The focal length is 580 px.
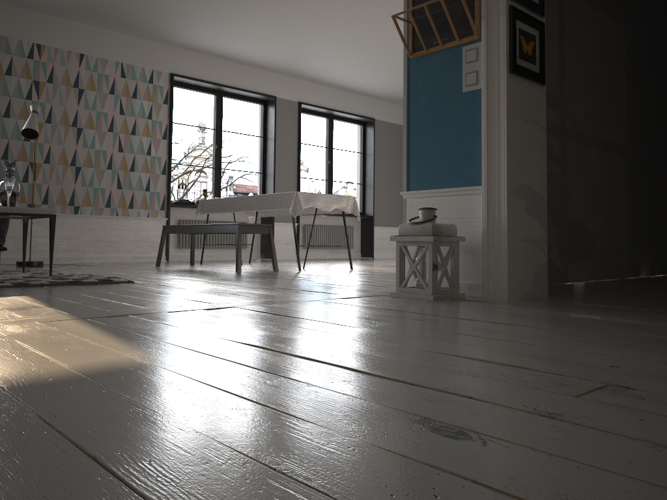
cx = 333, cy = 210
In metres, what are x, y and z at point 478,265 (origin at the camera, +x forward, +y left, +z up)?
(3.08, -0.78, -0.30)

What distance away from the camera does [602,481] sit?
0.69 meters

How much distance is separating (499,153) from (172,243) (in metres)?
6.24

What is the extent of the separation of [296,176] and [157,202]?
2.49 m

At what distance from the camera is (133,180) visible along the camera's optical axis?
7.65 meters

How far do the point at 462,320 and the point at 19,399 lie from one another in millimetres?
1542

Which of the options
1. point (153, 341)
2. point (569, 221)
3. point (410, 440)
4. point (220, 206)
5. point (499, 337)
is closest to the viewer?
point (410, 440)

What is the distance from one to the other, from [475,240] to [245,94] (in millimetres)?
6598

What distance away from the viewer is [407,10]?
10.8 ft

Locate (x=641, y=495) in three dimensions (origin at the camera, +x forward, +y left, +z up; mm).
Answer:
(658, -352, -325)

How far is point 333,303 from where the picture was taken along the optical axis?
2.70 metres

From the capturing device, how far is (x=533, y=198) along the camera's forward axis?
313 centimetres

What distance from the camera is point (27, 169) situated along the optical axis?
6.78 metres

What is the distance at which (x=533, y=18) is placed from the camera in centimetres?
316

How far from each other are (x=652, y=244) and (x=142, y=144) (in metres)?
6.17

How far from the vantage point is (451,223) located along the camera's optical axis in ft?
10.6

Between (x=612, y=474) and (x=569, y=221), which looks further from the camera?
(x=569, y=221)

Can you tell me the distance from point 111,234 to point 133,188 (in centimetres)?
67

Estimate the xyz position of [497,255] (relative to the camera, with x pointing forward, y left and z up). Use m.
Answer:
(2.97, -0.84, -0.23)

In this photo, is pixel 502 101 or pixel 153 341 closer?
pixel 153 341

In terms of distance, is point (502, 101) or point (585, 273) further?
point (585, 273)

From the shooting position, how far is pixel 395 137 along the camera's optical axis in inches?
442

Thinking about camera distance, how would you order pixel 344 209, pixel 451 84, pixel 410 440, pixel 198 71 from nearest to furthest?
pixel 410 440 → pixel 451 84 → pixel 344 209 → pixel 198 71
